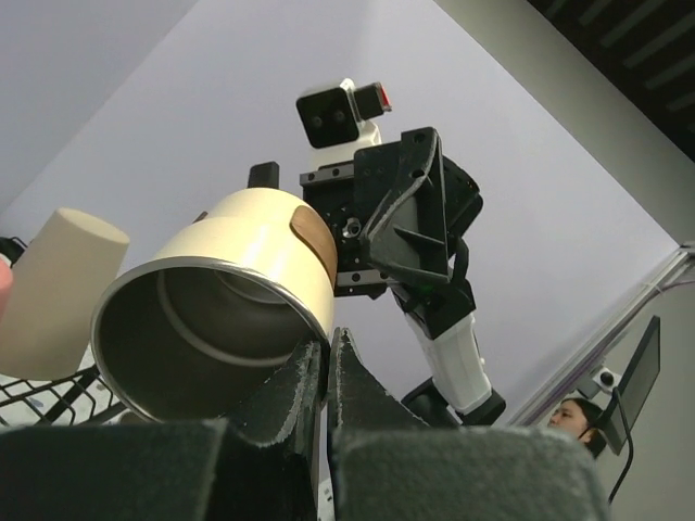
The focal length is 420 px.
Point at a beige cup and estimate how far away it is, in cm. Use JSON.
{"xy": [191, 330], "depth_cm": 18.5}
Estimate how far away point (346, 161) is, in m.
0.317
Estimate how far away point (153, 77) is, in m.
0.838
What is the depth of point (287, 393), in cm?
8.8
